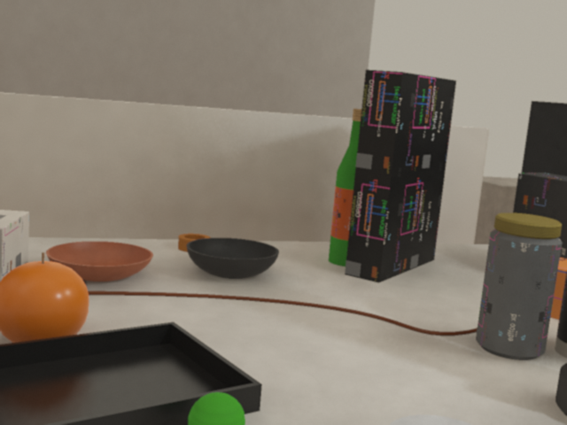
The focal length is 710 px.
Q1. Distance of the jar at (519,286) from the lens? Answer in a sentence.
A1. It's about 0.707 m away.

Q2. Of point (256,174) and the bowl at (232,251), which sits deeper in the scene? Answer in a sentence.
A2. I'd go with point (256,174).

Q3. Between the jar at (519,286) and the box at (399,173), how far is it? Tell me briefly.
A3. approx 0.303 m

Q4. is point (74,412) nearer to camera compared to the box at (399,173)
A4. yes

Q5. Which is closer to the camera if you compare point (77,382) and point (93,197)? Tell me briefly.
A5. Closer: point (77,382)

